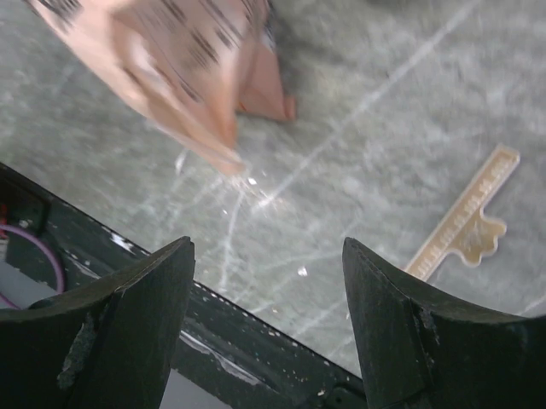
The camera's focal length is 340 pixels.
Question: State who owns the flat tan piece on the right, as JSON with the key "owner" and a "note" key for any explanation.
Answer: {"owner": null, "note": "The photo can't show who owns it."}

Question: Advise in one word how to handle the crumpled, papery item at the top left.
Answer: Gently

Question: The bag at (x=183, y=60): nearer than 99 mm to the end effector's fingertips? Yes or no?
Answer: no

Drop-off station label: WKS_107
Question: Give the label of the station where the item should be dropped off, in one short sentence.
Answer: The drop-off station is labelled WKS_107.

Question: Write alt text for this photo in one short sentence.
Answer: A black two-fingered gripper hovers over a scuffed grey surface with a crumpled paper item and a flat tan piece on it.

